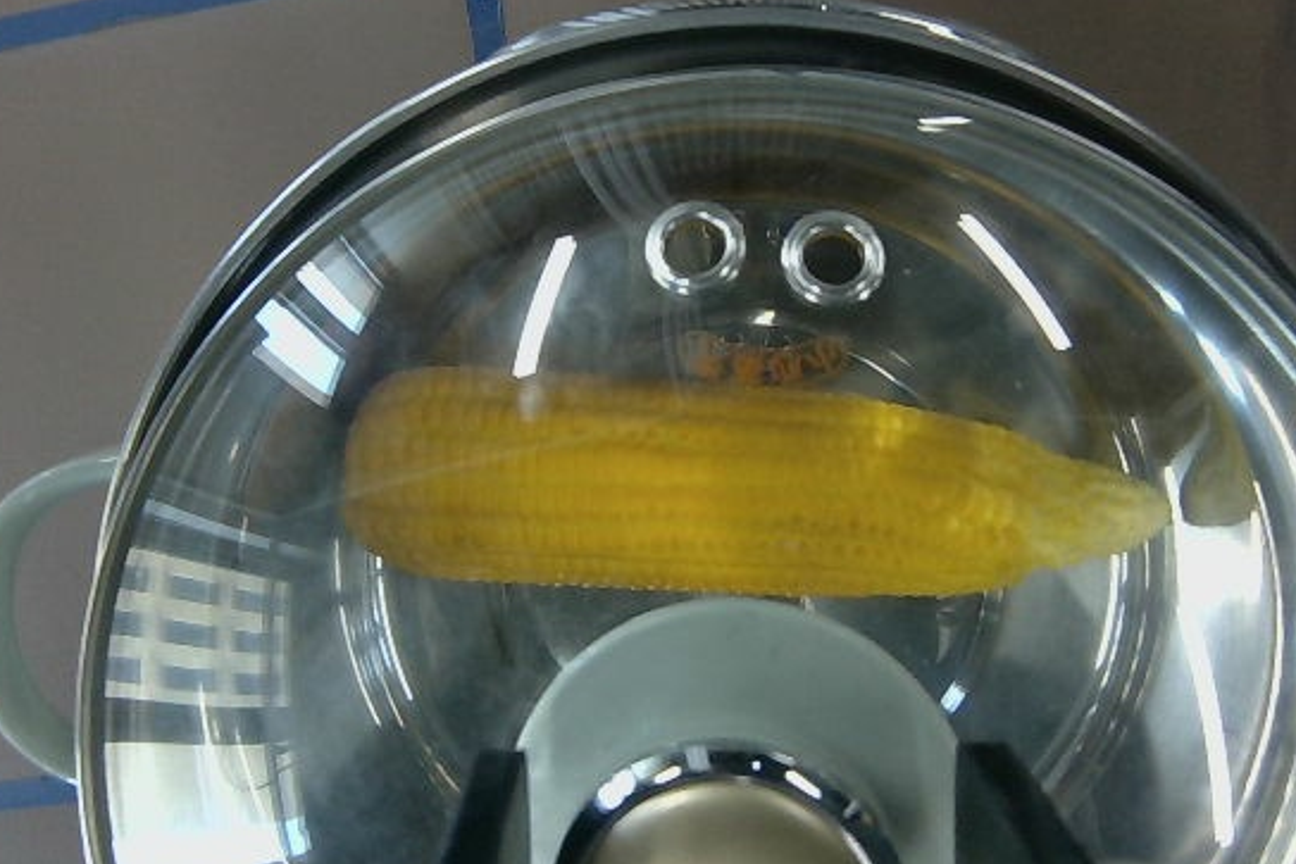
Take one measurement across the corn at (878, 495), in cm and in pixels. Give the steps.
Real size ≈ 17.6 cm
Edge pixels: (345, 468), (1166, 511)
Size in the image = √((1166 − 345)² + (511 − 468)²) = 822 px
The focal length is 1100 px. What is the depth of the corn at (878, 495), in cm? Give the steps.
Depth = focal length × real size / size in the image = 1100 × 17.6 / 822 = 23.6 cm
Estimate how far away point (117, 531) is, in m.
0.198
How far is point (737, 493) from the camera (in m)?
0.229
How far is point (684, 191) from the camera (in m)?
0.213
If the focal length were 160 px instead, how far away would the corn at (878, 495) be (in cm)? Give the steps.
Depth = focal length × real size / size in the image = 160 × 17.6 / 822 = 3.4 cm
